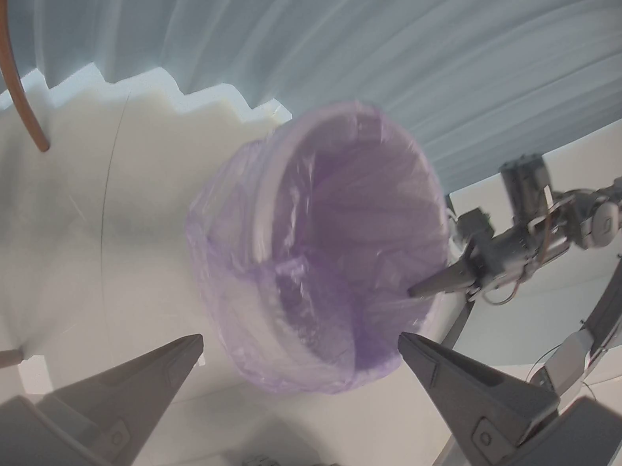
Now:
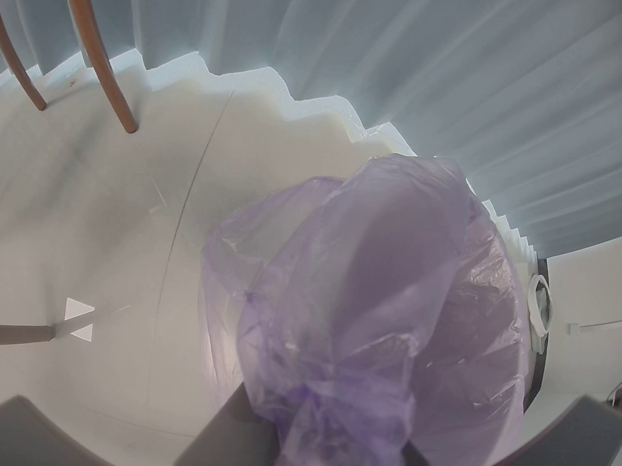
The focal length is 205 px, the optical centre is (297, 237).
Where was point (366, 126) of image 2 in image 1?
[252, 106]
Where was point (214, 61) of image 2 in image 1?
[109, 71]
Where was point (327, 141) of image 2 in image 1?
[219, 125]
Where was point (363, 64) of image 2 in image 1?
[242, 53]
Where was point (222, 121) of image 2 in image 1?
[123, 125]
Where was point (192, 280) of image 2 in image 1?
[125, 267]
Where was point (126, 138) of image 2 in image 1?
[41, 157]
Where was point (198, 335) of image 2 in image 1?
[143, 313]
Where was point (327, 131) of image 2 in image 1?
[218, 116]
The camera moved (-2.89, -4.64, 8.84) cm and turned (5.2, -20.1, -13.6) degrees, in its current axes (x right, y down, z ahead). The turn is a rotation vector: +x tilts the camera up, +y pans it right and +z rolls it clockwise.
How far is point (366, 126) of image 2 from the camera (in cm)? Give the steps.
Same point in image 1: (252, 106)
Lens distortion: too large to triangulate
Depth by eye ≈ 48.7 cm
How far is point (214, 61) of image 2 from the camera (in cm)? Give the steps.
Same point in image 1: (109, 71)
Lens distortion: too large to triangulate
Depth by eye ≈ 33.3 cm
